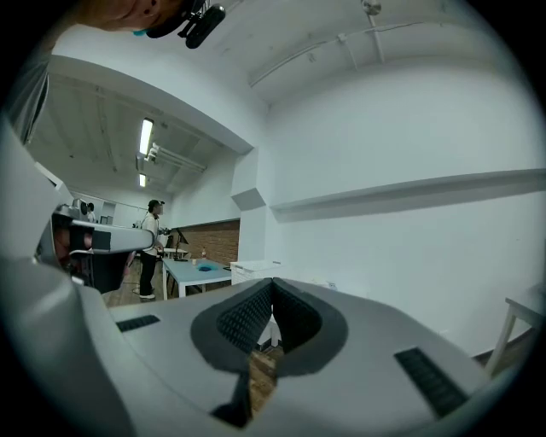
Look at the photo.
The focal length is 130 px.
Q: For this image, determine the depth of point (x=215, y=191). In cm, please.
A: It's roughly 208.7 cm from the lens.
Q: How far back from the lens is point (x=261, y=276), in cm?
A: That's 65.3 cm.
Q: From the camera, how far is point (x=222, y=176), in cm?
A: Estimated at 205.5 cm.
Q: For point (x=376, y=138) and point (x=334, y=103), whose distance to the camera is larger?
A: I'd go with point (x=334, y=103).
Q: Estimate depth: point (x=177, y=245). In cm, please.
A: Depth: 172.3 cm.
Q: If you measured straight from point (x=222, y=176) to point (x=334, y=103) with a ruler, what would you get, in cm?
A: approx 189.3 cm
